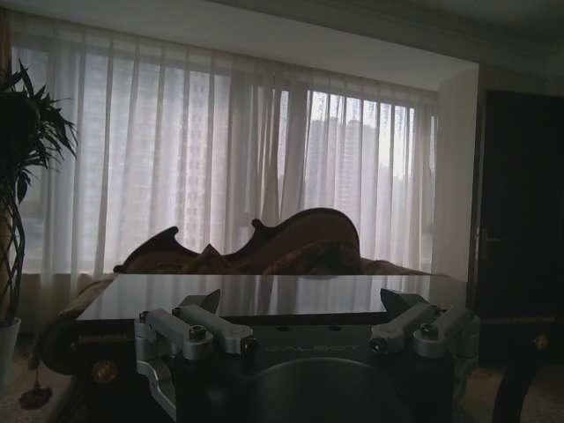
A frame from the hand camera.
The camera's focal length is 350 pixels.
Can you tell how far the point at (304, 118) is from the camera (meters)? 3.142
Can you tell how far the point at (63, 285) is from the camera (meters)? 2.595
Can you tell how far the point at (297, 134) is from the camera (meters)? 3.127
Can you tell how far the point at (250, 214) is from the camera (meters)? 2.997
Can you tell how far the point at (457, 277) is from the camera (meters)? 2.616
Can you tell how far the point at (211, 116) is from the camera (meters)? 2.880
